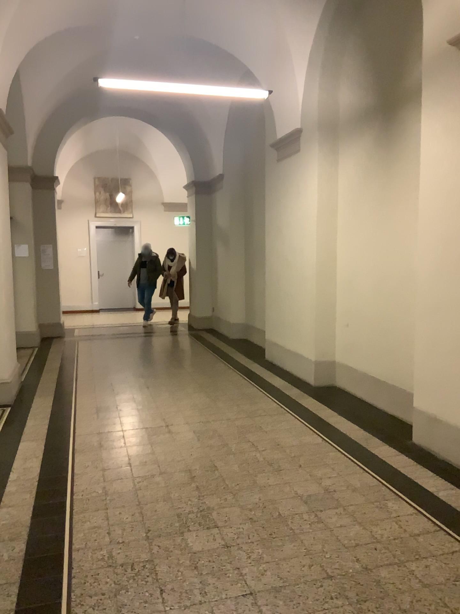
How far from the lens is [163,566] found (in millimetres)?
2557

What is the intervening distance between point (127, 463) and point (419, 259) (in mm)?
2772

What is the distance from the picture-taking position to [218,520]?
2.98 metres

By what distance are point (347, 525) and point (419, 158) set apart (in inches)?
109

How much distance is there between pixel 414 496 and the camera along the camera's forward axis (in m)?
3.26

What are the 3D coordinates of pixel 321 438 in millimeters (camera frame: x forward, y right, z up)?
(4262, 768, -1155)

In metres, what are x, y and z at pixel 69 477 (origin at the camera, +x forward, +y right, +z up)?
(3.55, -1.11, -1.23)

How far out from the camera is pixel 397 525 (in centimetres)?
291

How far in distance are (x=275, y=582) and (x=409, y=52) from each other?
4.47 m

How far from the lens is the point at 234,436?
4.32 metres

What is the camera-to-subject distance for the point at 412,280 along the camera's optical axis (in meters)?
4.36

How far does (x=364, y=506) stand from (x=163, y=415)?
2.24 meters

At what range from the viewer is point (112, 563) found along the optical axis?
8.46 feet

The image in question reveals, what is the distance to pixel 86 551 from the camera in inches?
106

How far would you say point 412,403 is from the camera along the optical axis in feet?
14.1

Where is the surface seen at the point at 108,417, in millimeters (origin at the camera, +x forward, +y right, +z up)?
(4723, -1120, -1081)

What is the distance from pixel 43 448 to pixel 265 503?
190 cm
